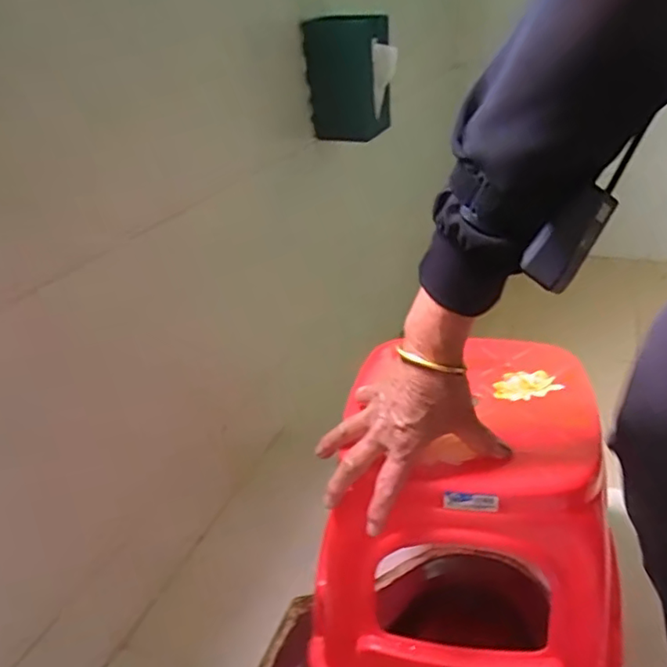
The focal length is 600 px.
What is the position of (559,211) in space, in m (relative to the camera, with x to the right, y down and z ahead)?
(0.147, -0.078, 0.381)

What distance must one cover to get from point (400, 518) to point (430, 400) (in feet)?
0.383

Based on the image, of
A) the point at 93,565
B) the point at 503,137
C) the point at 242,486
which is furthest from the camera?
the point at 242,486

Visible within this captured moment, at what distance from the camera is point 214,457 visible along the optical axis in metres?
0.849

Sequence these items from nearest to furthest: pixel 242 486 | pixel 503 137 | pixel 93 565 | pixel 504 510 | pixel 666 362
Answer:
1. pixel 666 362
2. pixel 503 137
3. pixel 504 510
4. pixel 93 565
5. pixel 242 486

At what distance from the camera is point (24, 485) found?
0.567m

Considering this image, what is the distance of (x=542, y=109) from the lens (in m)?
0.308

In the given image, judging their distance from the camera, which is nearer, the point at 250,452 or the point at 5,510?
the point at 5,510

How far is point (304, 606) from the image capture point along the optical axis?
707 millimetres

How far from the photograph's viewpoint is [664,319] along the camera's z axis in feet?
0.960

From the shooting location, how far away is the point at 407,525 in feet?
1.664

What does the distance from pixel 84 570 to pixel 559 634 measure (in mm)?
466

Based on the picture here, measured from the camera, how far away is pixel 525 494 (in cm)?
47.4

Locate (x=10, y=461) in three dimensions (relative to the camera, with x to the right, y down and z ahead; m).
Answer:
(-0.279, 0.112, 0.551)

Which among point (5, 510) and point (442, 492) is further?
point (5, 510)

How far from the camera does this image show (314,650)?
25.26 inches

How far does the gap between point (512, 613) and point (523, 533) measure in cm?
26.4

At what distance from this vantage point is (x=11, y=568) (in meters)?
0.557

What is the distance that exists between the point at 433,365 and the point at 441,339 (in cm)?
2.2

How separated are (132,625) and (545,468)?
0.490m

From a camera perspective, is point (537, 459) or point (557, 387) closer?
point (537, 459)

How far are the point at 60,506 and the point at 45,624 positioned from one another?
108 millimetres

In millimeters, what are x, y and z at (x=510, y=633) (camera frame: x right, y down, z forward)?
(204, 344, 668)
